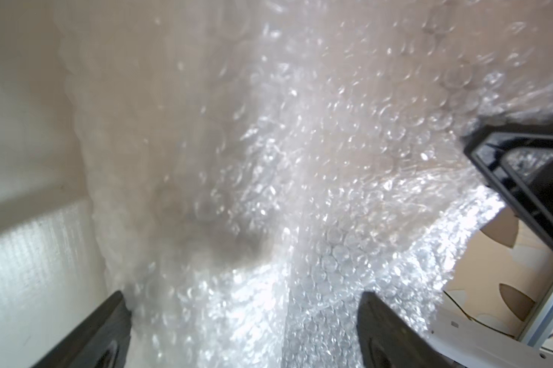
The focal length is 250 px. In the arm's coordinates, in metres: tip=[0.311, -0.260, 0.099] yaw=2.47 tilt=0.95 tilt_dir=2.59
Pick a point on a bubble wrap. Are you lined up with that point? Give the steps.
Bubble wrap: at (338, 194)
Spot straight below the gripper: (241, 300)
Gap right in the image ≈ 0.067 m
Gap up in the image ≈ 0.016 m
Image right, in the arm's axes = (cos(yaw), sin(yaw)) = (cos(2.47), sin(2.47)) = (-0.783, 0.622)
Image up, in the arm's axes = (-sin(yaw), cos(yaw)) = (-0.622, -0.783)
Move = gap right * image right + gap up * image up = 0.067 * (-0.783, 0.622) + 0.016 * (-0.622, -0.783) = (-0.062, 0.029) m
New position = tip + move = (0.311, -0.260) + (-0.062, 0.029) = (0.249, -0.231) m
Length of the move = sqrt((-0.062)^2 + 0.029^2) = 0.068 m
Lined up (within 0.02 m)? 0.068 >= 0.02, so no
